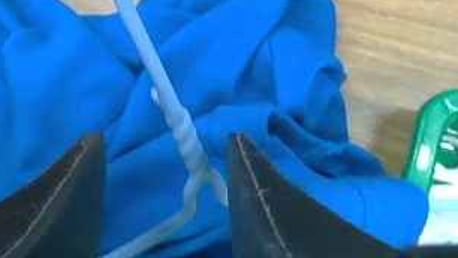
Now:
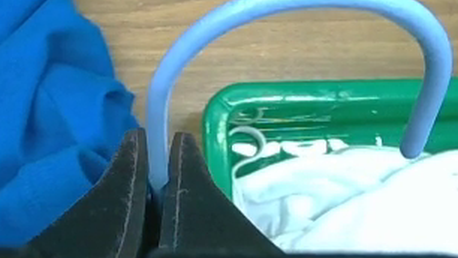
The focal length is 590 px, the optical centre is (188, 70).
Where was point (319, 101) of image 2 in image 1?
out of view
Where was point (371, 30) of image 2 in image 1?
out of view
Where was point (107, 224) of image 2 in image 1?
on the gripper
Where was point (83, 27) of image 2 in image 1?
out of view
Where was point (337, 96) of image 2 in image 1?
out of view
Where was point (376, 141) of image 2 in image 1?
out of view
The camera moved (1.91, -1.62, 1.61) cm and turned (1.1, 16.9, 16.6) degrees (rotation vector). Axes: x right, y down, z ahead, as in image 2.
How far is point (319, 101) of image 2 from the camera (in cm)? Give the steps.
Match in image 1: out of view, so can't triangulate
Estimated depth ~ 27.0 cm
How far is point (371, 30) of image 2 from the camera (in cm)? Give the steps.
Match in image 1: out of view, so can't triangulate
Estimated depth ~ 34.3 cm
